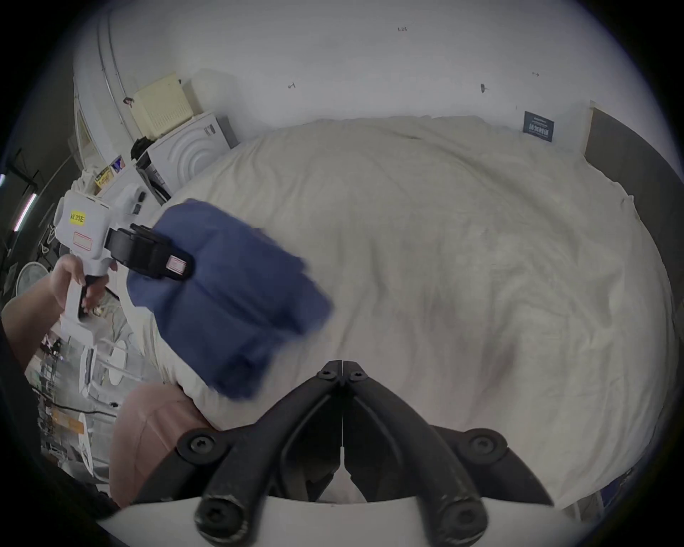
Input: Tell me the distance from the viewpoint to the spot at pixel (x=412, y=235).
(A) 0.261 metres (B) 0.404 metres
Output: A
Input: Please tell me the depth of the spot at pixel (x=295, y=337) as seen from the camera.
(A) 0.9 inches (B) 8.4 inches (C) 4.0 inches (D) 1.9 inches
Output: B
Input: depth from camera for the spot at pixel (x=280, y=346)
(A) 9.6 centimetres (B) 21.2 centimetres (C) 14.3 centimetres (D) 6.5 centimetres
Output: B
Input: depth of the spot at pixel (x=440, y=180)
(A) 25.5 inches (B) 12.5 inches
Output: B
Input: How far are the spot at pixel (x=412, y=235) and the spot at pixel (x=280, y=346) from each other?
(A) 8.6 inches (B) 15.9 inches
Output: A
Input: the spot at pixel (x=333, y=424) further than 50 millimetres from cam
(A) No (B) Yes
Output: B
